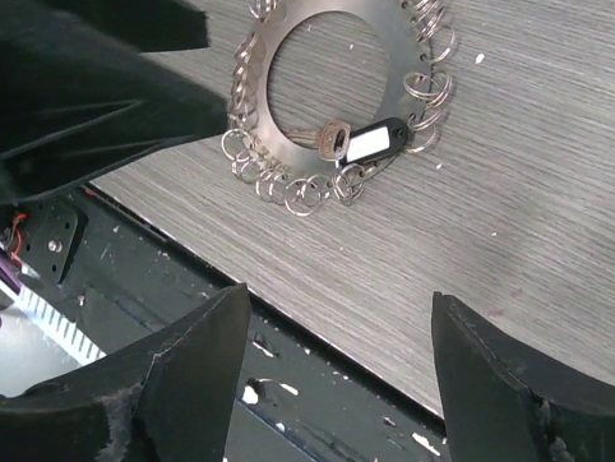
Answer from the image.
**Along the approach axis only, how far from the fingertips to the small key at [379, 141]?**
That'd be 15.0 centimeters.

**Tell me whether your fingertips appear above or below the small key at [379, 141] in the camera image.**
The fingertips appear below the small key at [379, 141] in the camera image.

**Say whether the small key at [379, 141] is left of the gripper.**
no

